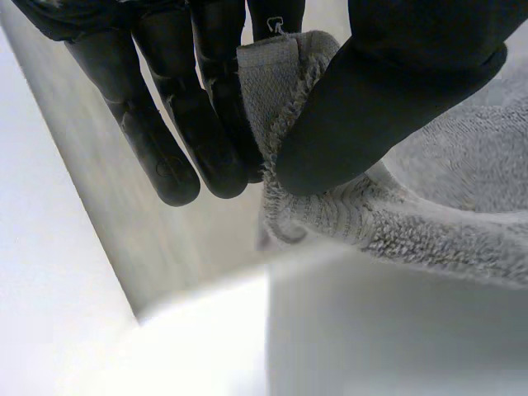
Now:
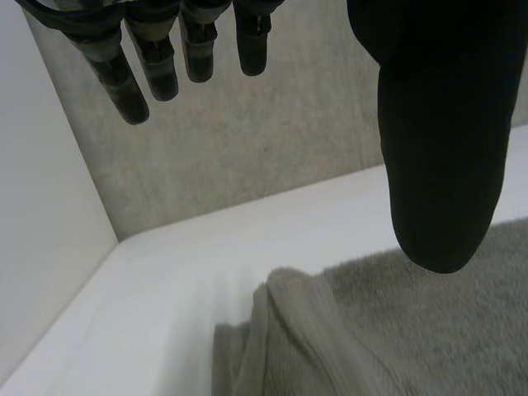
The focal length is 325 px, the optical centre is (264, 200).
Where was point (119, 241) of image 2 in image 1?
[136, 314]
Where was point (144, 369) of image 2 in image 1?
out of view
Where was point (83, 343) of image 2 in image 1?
out of view
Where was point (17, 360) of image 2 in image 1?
out of view
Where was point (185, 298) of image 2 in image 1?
out of view
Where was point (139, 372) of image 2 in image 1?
out of view
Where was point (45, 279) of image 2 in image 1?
out of view
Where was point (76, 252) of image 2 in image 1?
[82, 345]
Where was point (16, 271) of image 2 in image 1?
out of view
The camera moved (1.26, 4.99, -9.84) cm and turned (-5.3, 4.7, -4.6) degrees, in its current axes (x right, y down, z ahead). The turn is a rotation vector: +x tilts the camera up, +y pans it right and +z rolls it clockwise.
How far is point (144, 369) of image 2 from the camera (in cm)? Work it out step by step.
In image 1: out of view, so can't triangulate
Depth by eye ≈ 28.7 cm
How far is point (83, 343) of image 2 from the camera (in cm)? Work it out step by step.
In image 1: out of view, so can't triangulate
Depth by eye ≈ 35.4 cm
